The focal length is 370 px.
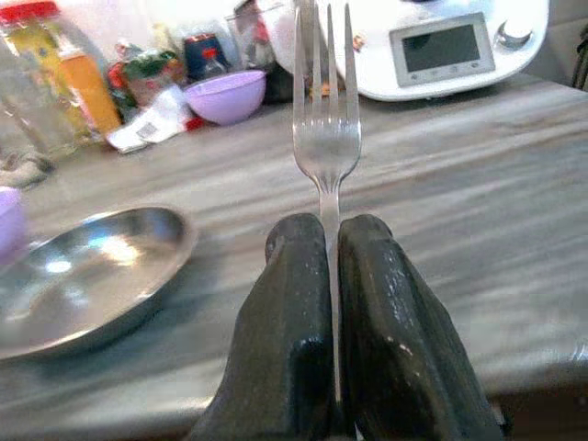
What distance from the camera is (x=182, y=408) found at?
18.2 centimetres

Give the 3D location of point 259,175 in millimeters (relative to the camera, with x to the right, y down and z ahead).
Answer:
(-36, -44, 408)

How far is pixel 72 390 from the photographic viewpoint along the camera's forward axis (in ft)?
0.67

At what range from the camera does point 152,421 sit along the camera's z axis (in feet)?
0.60

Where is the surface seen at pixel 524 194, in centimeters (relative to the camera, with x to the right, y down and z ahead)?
(17.1, -1.5, 27.5)

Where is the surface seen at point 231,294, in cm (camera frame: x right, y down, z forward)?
(-4.0, 5.2, 24.5)

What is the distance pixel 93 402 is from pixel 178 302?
72 millimetres

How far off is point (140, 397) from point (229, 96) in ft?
1.54

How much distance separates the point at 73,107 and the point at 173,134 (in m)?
0.23

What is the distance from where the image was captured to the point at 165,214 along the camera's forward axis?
0.30 meters

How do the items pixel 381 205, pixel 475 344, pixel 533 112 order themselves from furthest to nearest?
pixel 533 112, pixel 381 205, pixel 475 344

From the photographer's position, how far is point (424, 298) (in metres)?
0.07

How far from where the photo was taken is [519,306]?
0.19 m

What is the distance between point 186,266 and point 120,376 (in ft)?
0.30

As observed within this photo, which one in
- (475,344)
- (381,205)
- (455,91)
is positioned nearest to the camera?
(475,344)

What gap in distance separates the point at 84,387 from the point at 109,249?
0.12 meters

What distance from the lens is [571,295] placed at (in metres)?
0.19

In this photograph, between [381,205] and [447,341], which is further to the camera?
[381,205]

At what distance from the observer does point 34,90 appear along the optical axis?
0.66 meters

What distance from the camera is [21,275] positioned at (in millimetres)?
277

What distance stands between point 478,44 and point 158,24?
55.1 centimetres

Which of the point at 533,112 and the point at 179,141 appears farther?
the point at 179,141
